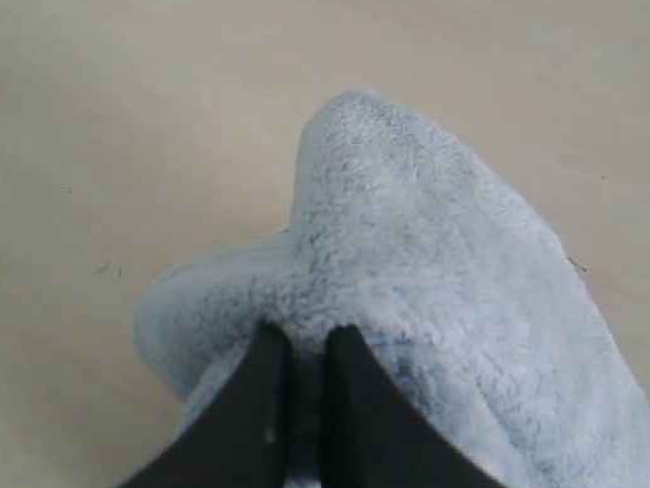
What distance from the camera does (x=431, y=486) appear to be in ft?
0.22

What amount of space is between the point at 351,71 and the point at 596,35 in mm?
181

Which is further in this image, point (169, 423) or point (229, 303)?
point (169, 423)

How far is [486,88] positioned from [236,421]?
1.365 feet

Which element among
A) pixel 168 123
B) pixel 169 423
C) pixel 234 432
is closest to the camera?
pixel 234 432

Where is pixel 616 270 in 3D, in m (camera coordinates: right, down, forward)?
(0.178, 0.016, 0.385)

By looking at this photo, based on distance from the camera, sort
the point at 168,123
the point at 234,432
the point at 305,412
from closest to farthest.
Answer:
1. the point at 234,432
2. the point at 305,412
3. the point at 168,123

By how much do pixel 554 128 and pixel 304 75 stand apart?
0.634 feet

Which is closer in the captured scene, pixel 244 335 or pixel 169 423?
pixel 244 335

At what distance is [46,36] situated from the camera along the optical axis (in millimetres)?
561

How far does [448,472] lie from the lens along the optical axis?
0.235 feet

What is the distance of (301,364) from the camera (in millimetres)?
109

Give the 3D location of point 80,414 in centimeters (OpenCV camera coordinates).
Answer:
(-16.1, 11.2, 41.5)

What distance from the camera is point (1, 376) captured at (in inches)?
17.18

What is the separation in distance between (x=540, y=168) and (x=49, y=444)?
372 mm

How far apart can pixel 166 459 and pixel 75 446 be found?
0.38m

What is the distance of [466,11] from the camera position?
48.2 cm

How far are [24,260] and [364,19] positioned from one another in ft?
1.08

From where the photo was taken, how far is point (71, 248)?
465mm

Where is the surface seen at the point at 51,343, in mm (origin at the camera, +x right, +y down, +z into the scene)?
(-192, 70, 439)

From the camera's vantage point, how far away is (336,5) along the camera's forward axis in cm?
51.0

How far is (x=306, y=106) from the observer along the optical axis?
1.561 ft

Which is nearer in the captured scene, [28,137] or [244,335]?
[244,335]
